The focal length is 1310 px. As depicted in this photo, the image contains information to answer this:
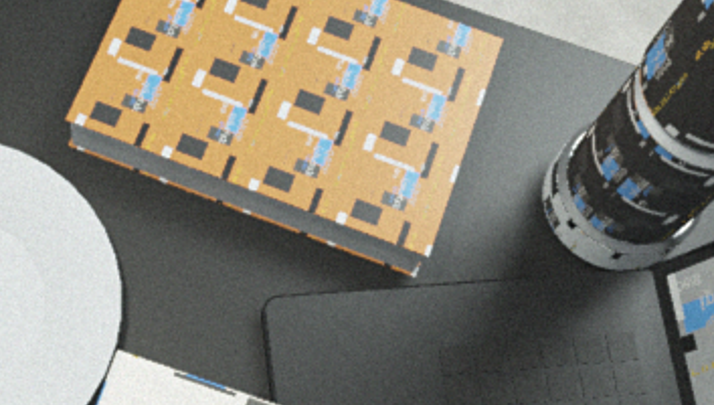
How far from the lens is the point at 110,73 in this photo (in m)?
0.730

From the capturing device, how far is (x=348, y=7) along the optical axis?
30.39 inches

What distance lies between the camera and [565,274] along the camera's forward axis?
0.758 meters

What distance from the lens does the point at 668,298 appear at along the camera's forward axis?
0.754 metres
